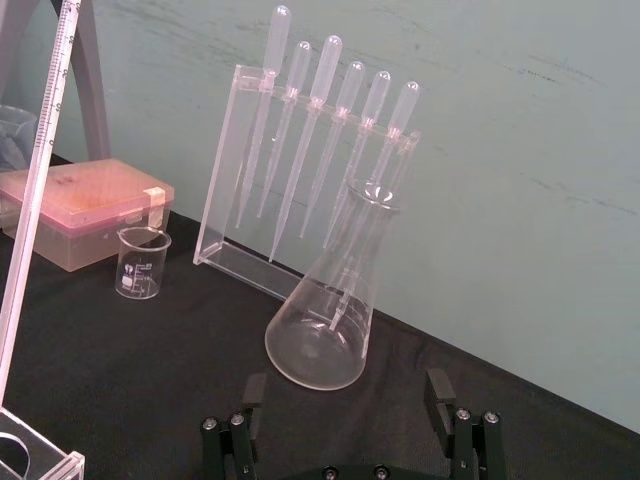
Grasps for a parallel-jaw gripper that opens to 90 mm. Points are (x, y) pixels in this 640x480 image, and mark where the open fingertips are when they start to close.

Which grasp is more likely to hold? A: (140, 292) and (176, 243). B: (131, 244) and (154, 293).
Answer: B

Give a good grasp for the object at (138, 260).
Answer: [[100, 263], [179, 270]]

